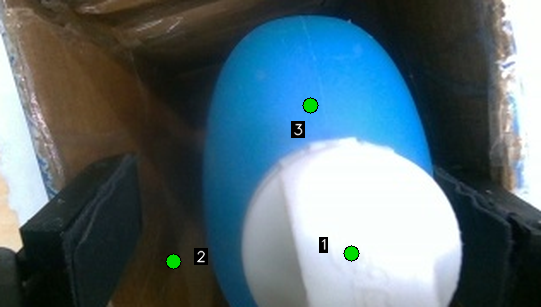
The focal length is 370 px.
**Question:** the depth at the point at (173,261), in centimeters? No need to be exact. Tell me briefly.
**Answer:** Seen from the camera, the point at (173,261) lies at a depth of 14cm.

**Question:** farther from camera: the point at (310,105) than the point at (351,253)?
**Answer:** Yes

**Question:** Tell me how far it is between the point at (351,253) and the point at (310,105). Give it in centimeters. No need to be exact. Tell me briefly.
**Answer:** The distance of the point at (351,253) from the point at (310,105) is about 3cm.

